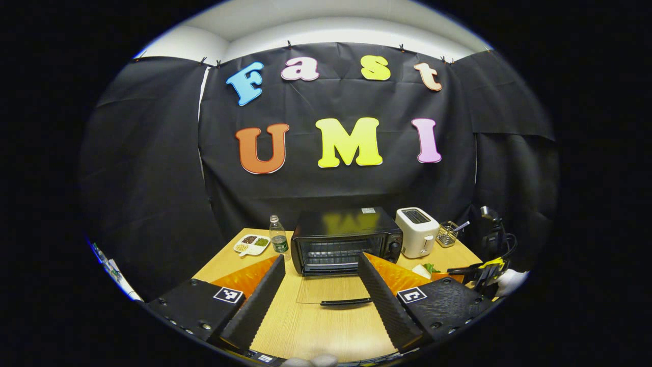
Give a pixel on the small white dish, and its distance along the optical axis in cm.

<251, 244>, 63.7 cm

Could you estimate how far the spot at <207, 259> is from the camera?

73.3 cm

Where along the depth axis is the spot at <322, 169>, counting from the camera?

86.1 cm

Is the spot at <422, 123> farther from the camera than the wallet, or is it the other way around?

Not in the image

